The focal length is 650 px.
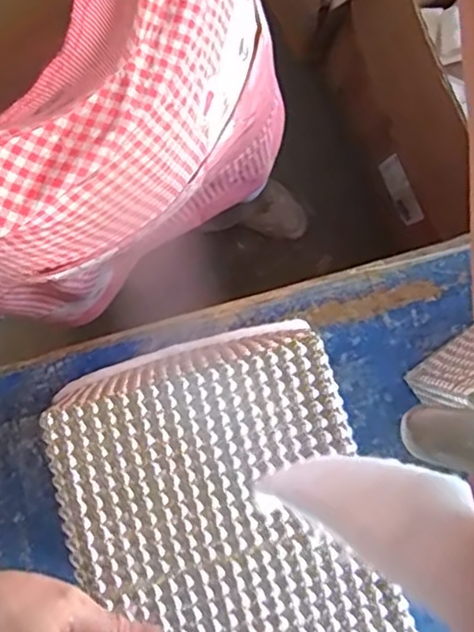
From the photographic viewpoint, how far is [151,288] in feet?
4.303

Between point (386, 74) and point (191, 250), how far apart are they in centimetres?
52.8

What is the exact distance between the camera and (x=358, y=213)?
1.293 metres

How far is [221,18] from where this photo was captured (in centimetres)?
40.0

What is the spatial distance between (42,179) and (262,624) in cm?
32.9

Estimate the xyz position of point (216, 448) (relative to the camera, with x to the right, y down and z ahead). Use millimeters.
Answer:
(-16, 86, 470)

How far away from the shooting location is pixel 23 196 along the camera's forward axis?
313 millimetres

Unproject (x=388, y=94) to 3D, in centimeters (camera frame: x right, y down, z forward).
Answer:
(25.5, -37.5, 106.6)

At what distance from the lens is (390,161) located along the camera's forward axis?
1197mm

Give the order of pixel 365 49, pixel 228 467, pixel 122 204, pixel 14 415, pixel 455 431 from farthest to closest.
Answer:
pixel 365 49 > pixel 14 415 > pixel 228 467 > pixel 122 204 > pixel 455 431

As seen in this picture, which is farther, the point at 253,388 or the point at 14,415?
the point at 14,415

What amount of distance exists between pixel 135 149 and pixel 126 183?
25 mm

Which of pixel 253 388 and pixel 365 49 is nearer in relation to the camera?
pixel 253 388

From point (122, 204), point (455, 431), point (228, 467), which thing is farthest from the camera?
point (228, 467)

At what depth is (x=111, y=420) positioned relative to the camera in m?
0.464

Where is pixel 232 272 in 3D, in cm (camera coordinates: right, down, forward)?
(-1.1, -9.5, 135.1)

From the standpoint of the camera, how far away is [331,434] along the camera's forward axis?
1.565ft

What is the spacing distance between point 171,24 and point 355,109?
981 millimetres

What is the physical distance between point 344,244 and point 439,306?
0.645 metres

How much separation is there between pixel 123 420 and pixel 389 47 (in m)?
0.792

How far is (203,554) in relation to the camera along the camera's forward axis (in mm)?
473

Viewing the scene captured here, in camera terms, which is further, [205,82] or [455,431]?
[205,82]

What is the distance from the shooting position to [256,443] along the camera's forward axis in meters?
0.473
